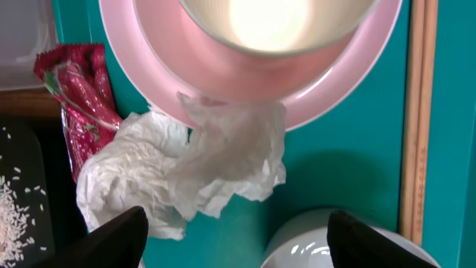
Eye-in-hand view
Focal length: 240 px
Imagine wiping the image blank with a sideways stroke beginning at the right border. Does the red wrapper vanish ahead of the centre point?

no

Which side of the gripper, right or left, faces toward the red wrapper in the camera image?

left

